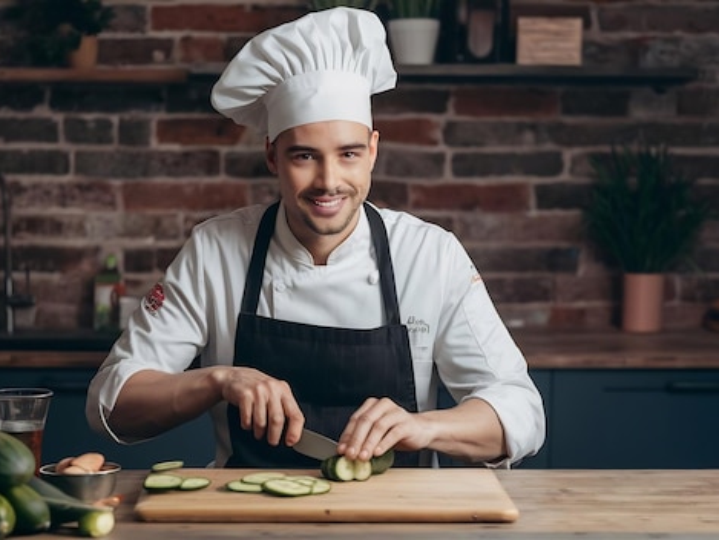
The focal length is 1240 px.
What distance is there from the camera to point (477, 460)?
2244 mm

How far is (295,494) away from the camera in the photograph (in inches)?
70.0

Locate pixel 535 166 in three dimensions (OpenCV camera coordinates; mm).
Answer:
(561, -329, 3970)

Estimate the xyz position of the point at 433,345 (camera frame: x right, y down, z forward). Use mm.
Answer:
(149, 154, 2520)

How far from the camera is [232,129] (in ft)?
12.8

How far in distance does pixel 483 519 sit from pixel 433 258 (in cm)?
88

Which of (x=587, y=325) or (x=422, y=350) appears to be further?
(x=587, y=325)

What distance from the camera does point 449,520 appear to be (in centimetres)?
175

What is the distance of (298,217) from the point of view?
242 cm

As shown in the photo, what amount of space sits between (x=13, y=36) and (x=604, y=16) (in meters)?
1.87

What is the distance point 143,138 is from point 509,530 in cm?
249

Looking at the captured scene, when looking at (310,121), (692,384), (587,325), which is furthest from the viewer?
(587,325)

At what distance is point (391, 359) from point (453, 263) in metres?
0.25

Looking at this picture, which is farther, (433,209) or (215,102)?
(433,209)

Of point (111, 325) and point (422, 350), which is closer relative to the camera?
point (422, 350)

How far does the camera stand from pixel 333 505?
1.74 meters

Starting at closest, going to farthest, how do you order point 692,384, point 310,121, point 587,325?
point 310,121
point 692,384
point 587,325

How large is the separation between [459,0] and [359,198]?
5.32 ft

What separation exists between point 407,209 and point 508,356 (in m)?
1.54

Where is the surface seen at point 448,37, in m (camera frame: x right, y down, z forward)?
(0.27, -0.71, 3.83)

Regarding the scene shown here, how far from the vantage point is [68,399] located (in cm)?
334

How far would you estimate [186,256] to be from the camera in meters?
2.56

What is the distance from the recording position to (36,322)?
3902 millimetres
